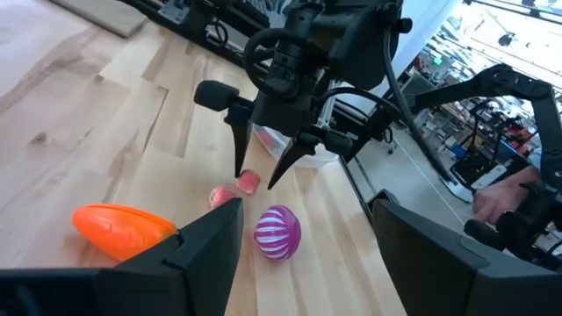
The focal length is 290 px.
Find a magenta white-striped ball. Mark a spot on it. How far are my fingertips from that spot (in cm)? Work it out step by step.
Where the fingertips would meet: at (309, 210), depth ~ 11.0 cm
Magenta white-striped ball: at (277, 229), depth ~ 28.8 cm
Ahead = object depth - fingertip depth = 28.8 - 11.0 = 17.8 cm
Right of the fingertips ~ -1.6 cm
Down from the fingertips ~ 5.0 cm
Straight-line distance = sqrt(ahead**2 + right**2 + down**2) = sqrt(17.8**2 + (-1.6)**2 + 5.0**2) = 18.6 cm
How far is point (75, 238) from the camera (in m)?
0.214
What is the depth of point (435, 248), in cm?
6.9
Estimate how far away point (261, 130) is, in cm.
47.6
